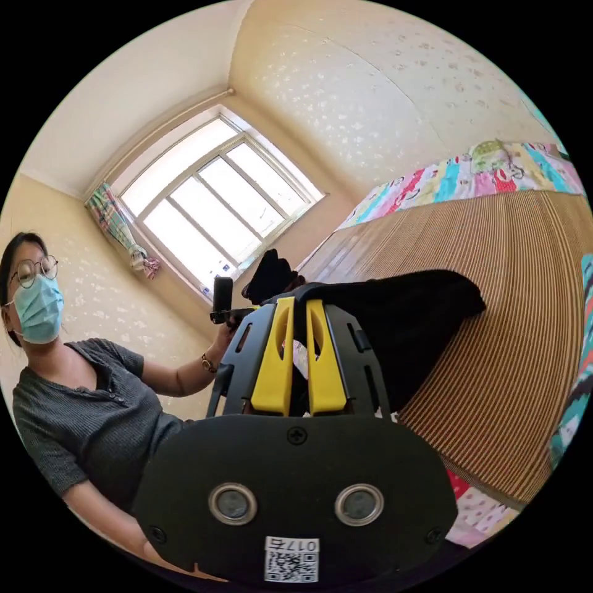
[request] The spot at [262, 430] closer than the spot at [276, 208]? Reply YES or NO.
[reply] YES
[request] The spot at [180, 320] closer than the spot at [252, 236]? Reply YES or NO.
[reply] YES
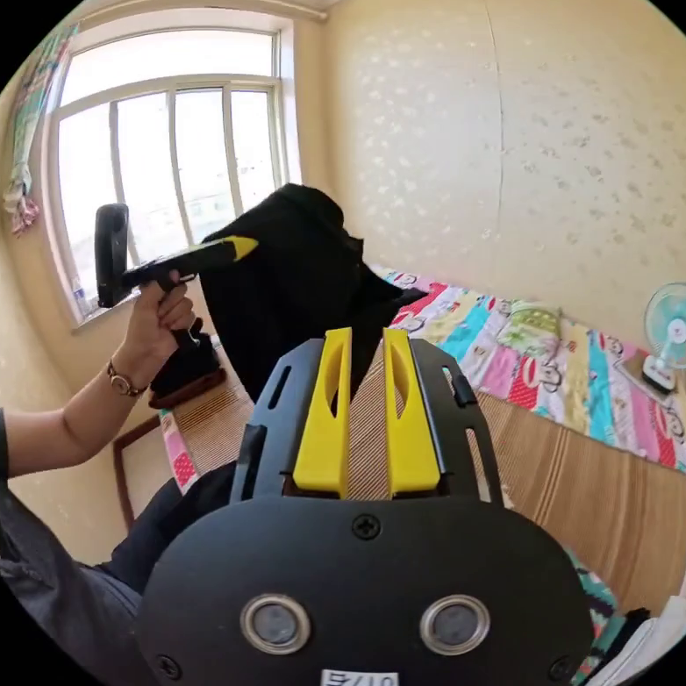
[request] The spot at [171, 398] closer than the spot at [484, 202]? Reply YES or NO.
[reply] YES
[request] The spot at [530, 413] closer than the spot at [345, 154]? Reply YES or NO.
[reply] YES
